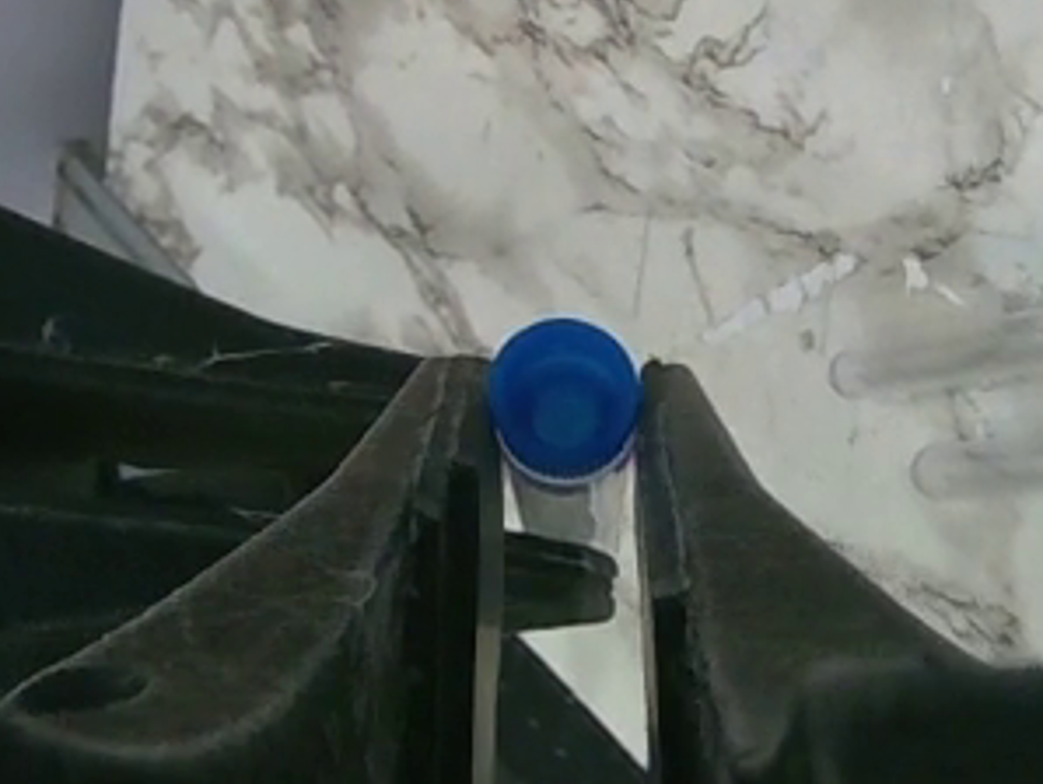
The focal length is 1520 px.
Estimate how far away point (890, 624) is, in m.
0.081
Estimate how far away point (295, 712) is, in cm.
6.4
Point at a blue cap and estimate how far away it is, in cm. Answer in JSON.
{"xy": [558, 369], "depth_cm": 12.9}
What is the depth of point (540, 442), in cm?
12.9
